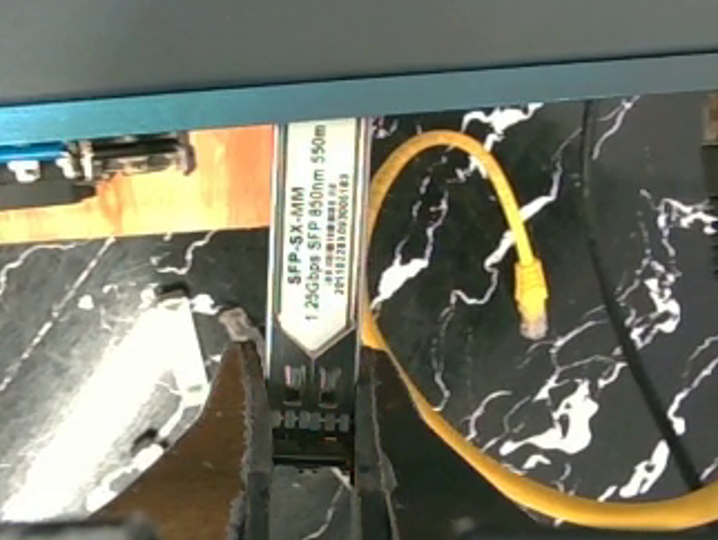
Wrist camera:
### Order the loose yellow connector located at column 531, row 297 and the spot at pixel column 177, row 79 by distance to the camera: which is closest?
the spot at pixel column 177, row 79

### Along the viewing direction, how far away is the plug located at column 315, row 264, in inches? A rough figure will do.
5in

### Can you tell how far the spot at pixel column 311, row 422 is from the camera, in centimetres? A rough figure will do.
13cm

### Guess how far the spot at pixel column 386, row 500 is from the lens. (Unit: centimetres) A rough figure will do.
8cm

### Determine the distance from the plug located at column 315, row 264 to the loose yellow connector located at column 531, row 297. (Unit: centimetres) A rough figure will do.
33cm

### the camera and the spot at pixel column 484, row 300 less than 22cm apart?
nope

